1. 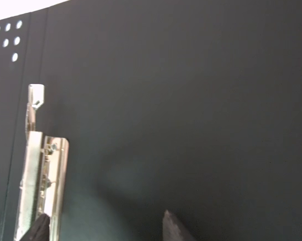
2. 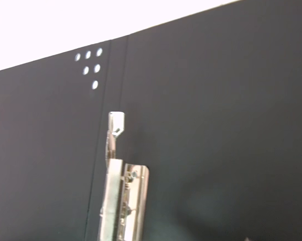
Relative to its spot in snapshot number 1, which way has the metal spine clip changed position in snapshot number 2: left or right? Right.
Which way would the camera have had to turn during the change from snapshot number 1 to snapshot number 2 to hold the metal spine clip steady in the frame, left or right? Right.
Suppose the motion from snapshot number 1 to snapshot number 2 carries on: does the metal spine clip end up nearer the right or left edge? Right.
